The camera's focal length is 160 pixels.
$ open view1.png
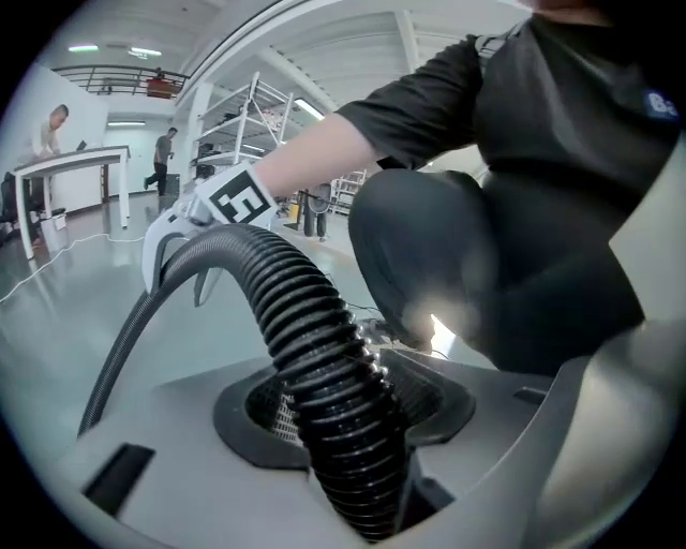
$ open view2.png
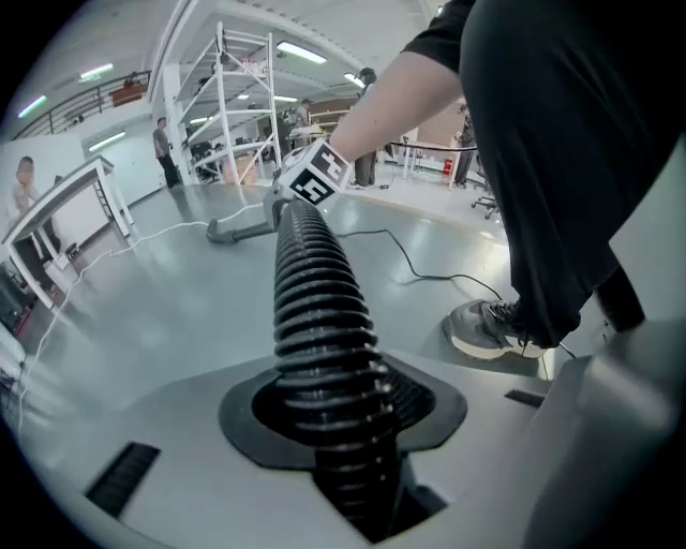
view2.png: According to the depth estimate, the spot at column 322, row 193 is 21.2 centimetres from the camera.
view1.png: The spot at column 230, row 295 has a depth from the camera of 56.3 centimetres.
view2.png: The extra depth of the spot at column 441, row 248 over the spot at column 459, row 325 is 25.0 centimetres.
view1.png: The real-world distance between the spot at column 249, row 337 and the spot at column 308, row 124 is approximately 588.2 centimetres.
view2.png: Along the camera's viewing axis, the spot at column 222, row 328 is 28.5 centimetres out.
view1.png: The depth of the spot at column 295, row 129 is 394.9 centimetres.
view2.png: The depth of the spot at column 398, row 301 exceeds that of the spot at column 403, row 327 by 4.7 centimetres.
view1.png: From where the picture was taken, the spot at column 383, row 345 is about 45.9 centimetres away.
